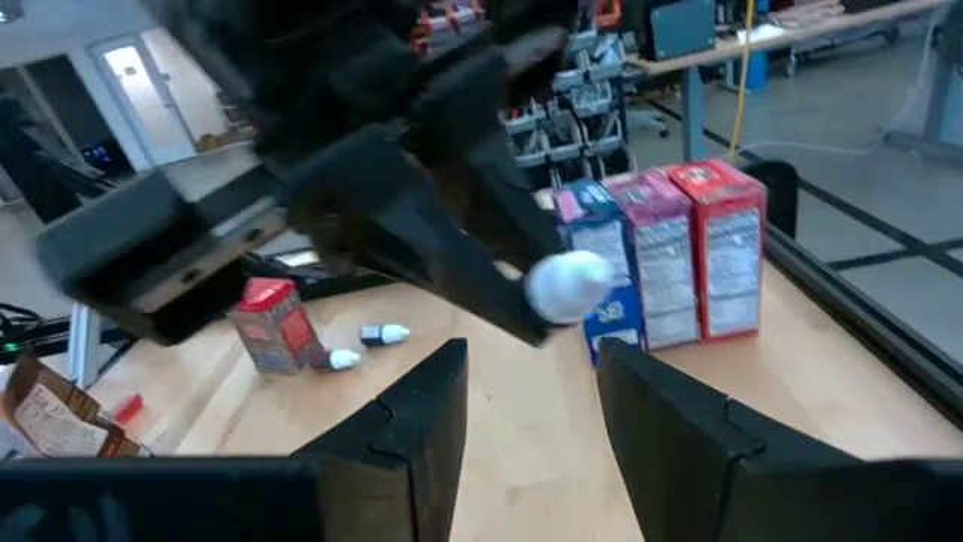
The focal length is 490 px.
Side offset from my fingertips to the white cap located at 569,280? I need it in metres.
right: 0.011 metres

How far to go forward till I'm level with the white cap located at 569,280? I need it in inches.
0.7 inches

